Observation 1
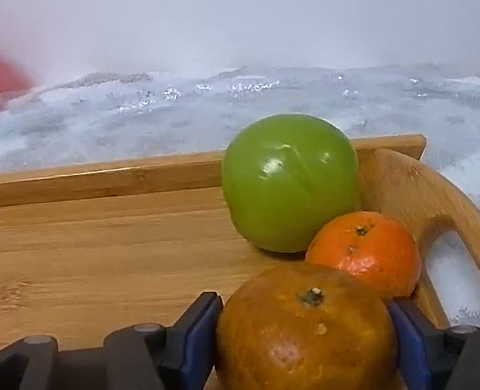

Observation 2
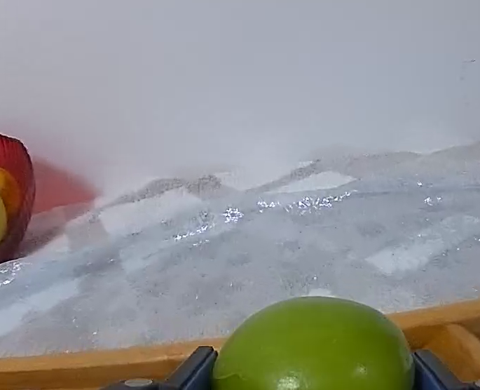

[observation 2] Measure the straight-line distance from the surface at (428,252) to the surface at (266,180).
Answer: About 25.1 cm
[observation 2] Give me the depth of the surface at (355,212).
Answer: About 38.2 cm
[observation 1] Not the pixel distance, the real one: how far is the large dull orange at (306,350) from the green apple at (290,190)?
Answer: About 9.0 cm
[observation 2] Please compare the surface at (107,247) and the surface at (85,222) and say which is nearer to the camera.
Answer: The surface at (107,247)
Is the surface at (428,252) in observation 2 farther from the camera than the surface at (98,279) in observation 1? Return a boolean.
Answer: True
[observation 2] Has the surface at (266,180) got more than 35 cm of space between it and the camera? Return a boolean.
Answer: True
